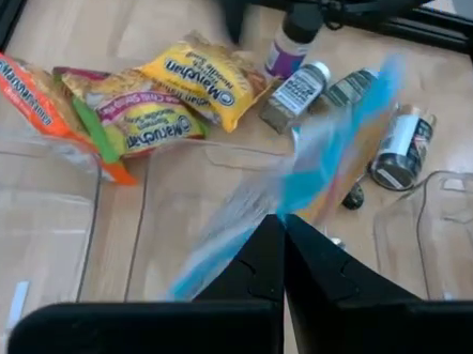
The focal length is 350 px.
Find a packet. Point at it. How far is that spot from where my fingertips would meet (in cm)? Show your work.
Where the fingertips would meet: pixel (277, 225), depth ≈ 11.0 cm
Packet: pixel (211, 77), depth ≈ 39.7 cm
Forward = object depth - fingertip depth = 39.7 - 11.0 = 28.7 cm
Right of the fingertips ≈ -4.9 cm
Down from the fingertips ≈ -11.9 cm
Straight-line distance = √(forward² + right² + down²) = √(28.7² + (-4.9)² + (-11.9)²) = 31.5 cm
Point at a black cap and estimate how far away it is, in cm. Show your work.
Pixel: (303, 21)
Edge pixels: (288, 12), (317, 30)
Span in the image = √((317 - 288)² + (30 - 12)²) = 34 px
Real span ≈ 4.0 cm
Depth = focal length × real span / span in the image = 350 × 4.0 / 34 = 41.2 cm
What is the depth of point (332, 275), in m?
0.07
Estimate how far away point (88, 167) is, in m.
0.33
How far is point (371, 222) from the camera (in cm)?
43.5
